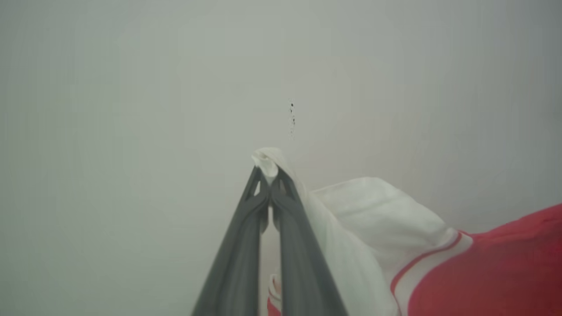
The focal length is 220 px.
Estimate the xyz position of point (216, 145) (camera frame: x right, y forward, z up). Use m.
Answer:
(-0.111, 0.377, 0.010)

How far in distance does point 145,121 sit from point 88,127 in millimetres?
87

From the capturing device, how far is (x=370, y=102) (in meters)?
0.416

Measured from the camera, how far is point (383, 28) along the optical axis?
404 millimetres

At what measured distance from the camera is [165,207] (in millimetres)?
363

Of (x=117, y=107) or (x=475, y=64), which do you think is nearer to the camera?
(x=117, y=107)

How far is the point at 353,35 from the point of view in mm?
400

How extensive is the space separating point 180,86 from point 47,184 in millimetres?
264

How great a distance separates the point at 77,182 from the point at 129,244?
13.0 cm

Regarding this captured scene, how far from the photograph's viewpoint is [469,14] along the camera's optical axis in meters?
0.418

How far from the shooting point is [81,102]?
0.334 meters

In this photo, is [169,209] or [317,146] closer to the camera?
[169,209]

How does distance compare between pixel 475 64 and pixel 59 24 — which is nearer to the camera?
pixel 59 24

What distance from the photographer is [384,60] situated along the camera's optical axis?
411 millimetres

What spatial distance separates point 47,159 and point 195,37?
12.15 inches

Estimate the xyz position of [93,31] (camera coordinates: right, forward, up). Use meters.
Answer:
(-0.300, 0.333, 0.193)

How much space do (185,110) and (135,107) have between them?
7.9cm

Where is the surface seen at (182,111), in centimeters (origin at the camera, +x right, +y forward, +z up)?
(-16.3, 36.2, 6.7)

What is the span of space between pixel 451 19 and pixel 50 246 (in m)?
0.833

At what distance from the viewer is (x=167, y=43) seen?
0.352m

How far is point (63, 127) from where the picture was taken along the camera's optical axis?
33.0cm
